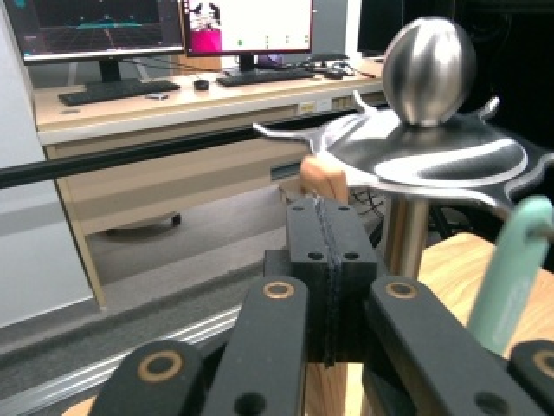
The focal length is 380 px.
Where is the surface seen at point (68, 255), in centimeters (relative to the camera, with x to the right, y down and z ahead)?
(-72.2, 16.5, 129.9)

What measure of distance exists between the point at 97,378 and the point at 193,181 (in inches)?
29.19

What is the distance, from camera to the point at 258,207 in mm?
2126

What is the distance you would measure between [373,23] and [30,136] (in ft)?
5.884

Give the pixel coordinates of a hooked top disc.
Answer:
(433, 156)

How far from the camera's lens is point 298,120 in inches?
48.17

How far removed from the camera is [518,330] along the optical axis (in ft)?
1.838

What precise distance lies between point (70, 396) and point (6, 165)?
71.4cm

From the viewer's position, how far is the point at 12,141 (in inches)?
42.60

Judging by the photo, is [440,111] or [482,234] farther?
[482,234]

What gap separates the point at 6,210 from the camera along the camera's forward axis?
1145mm

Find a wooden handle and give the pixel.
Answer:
(322,179)

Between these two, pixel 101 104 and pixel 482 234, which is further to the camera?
pixel 482 234

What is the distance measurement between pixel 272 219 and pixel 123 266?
76.6 centimetres

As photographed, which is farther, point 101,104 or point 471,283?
point 101,104

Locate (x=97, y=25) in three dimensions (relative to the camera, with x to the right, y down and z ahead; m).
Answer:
(-0.673, -0.686, 1.406)

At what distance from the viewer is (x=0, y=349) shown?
1.280 meters

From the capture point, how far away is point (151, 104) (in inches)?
51.54

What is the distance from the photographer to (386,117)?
0.489 ft
